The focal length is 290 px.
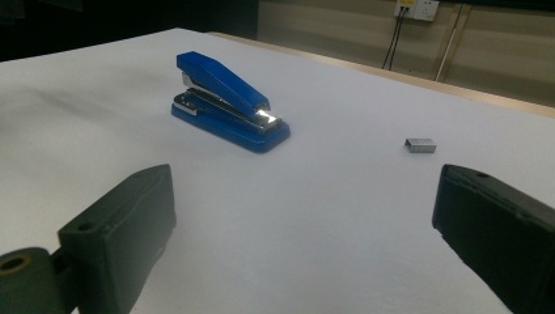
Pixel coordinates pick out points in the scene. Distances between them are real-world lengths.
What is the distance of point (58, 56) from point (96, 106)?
0.781 feet

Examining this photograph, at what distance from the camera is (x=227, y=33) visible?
1.217 metres

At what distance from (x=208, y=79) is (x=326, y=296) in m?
0.212

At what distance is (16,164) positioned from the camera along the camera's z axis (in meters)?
0.235

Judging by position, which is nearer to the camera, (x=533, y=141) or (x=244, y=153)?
(x=244, y=153)

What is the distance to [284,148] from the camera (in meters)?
0.263

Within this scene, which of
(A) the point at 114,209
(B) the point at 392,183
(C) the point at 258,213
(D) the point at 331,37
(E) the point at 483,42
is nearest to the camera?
(A) the point at 114,209

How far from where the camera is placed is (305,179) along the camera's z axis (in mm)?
227

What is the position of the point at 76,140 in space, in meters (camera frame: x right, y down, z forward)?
(-0.189, -0.015, 0.266)

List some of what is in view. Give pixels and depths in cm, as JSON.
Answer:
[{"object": "staple block", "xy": [419, 144], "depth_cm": 25.9}, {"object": "stapler", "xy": [228, 102], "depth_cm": 26.7}]

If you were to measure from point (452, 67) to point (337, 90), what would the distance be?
122.1cm

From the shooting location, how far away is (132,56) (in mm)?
469

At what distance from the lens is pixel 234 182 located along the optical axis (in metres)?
0.223

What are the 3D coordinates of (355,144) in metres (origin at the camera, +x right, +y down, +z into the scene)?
(0.074, -0.011, 0.270)

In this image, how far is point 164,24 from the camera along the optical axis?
96.5cm

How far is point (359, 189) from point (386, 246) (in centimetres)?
5.3

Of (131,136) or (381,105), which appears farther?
(381,105)

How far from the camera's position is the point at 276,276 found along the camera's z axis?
0.159m
